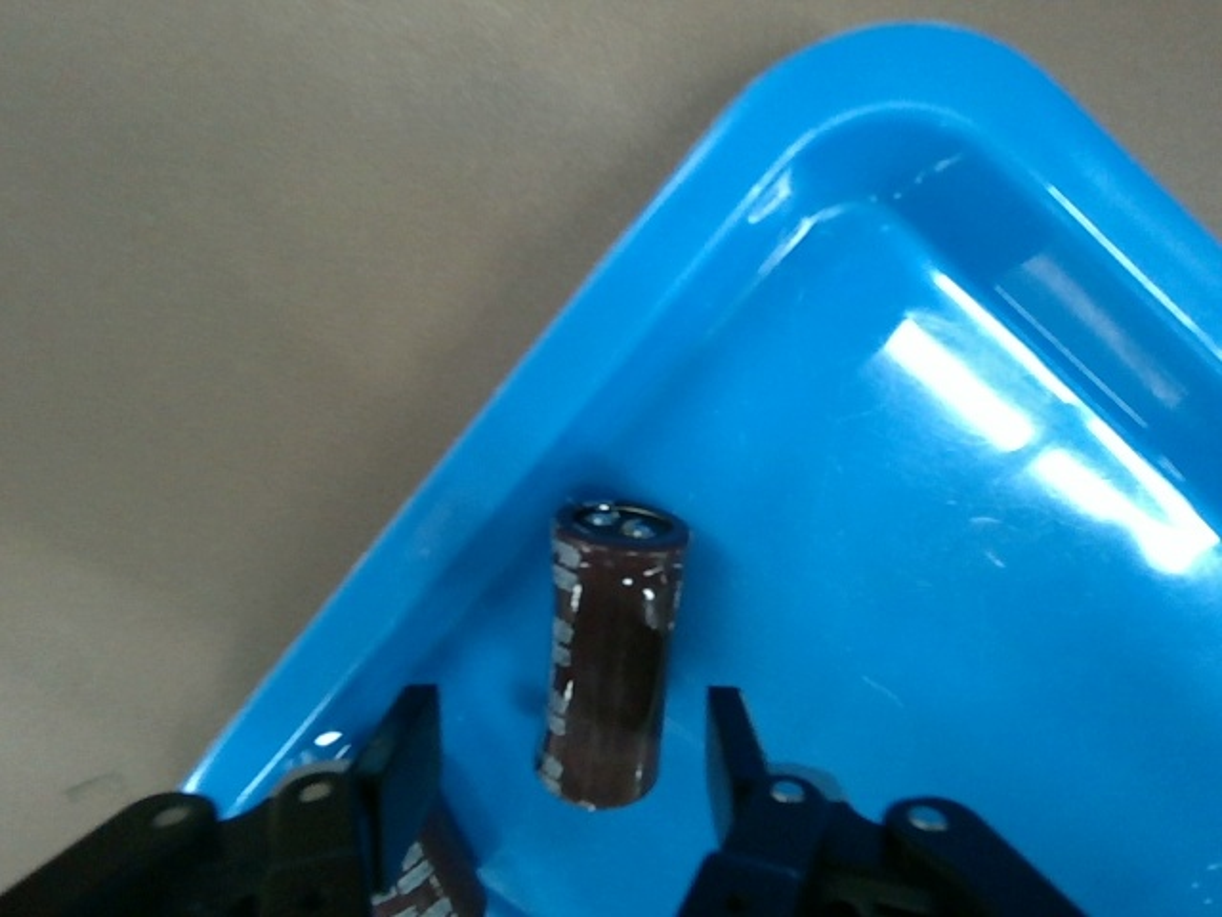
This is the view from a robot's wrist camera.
Input: How wide does the capacitor at <615, 650> measure (centimetres)? Roughly is fine. Just the number.
Output: 2
Input: What's the overall length of the capacitor at <615, 650> (centimetres)? Roughly is fine. Just the number.
Output: 6
Input: Distance of the blue tray at <955, 574> from the lens (centimetres)? Roughly is fine. Just the number.
Output: 17
